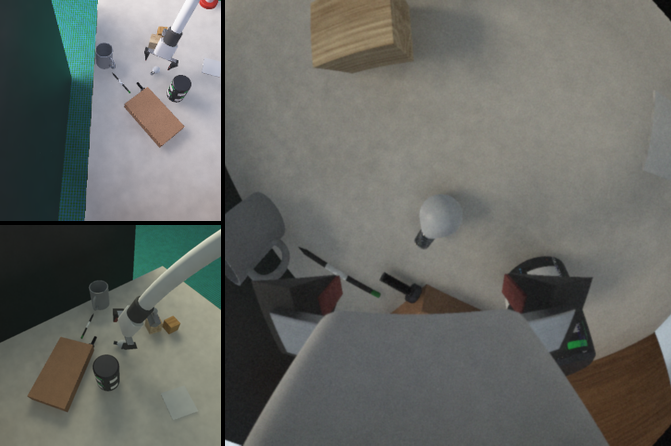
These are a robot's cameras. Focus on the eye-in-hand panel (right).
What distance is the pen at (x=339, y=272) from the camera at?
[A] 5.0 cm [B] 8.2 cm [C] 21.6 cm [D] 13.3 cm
C
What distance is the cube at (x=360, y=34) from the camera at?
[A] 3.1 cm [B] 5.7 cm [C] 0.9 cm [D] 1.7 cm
B
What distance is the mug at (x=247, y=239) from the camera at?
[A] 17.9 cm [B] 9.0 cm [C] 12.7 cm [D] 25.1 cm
C
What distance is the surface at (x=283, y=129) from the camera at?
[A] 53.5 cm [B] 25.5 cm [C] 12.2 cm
C
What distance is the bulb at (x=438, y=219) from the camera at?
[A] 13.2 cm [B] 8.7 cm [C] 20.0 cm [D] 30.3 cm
A
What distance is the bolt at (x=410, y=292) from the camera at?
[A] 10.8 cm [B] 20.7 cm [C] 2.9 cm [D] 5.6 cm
B
